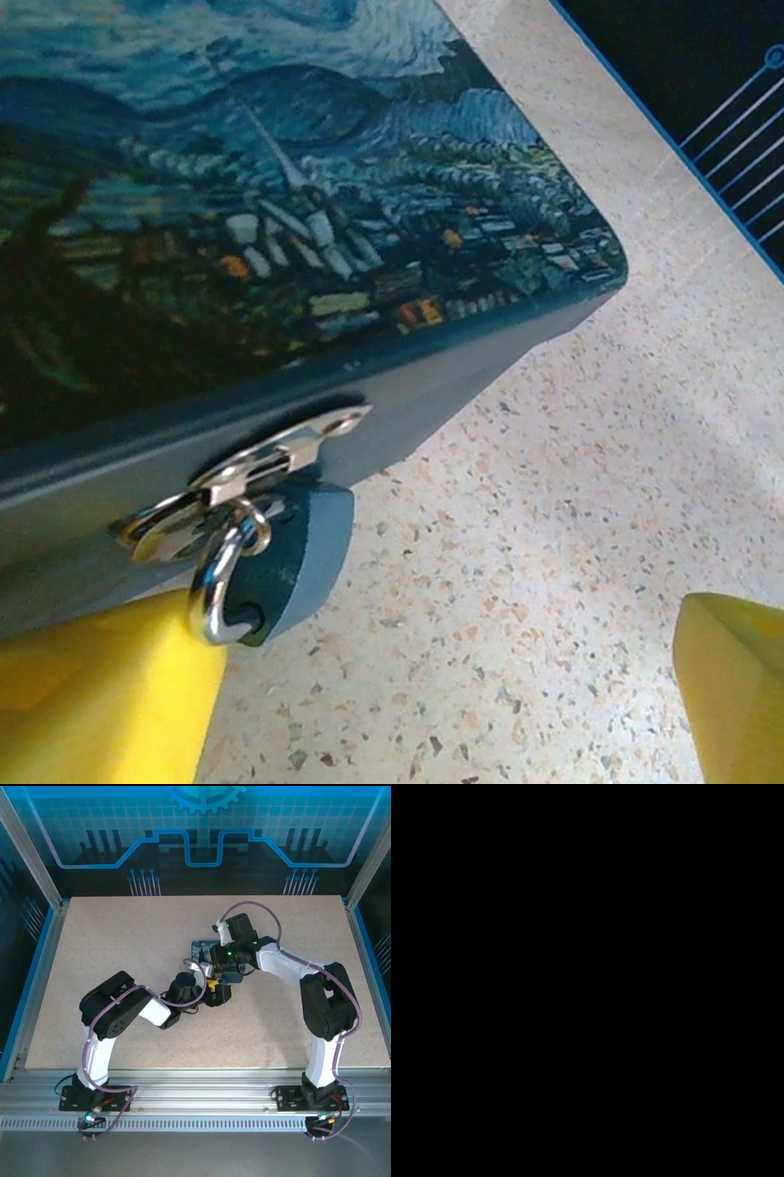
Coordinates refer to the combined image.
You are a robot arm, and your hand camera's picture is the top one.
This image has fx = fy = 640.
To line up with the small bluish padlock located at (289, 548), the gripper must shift left.
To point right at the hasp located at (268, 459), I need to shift 0.8 inches left and 1.3 inches up.
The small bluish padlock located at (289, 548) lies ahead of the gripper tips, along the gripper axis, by 0.3 inches.
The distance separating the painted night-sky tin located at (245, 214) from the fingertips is 2.5 inches.
